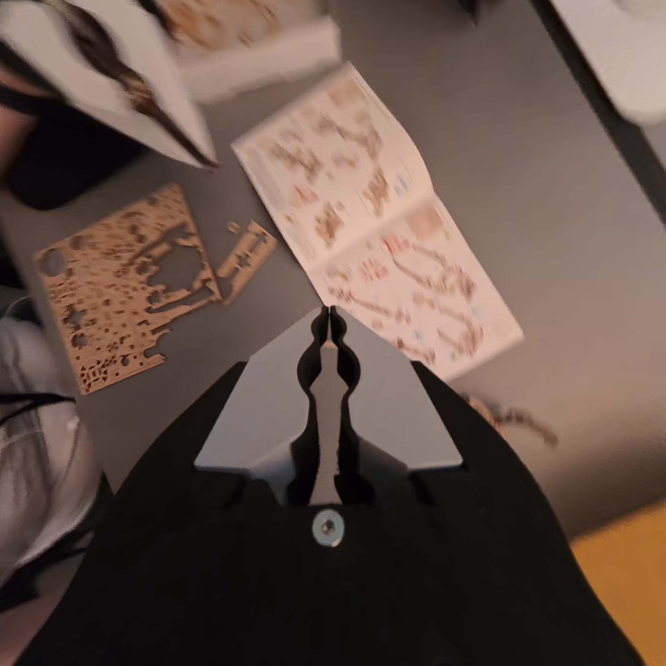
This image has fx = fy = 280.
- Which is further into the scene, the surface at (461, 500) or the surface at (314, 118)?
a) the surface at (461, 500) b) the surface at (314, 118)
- b)
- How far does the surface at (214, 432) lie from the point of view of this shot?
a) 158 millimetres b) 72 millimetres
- b)
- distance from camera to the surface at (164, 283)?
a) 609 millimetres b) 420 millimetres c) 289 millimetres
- c)
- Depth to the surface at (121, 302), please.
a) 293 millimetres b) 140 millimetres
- a)
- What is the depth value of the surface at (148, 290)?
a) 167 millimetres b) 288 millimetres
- b)
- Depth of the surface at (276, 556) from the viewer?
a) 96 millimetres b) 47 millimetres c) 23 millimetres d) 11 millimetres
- b)
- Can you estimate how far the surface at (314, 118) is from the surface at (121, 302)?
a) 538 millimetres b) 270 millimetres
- b)
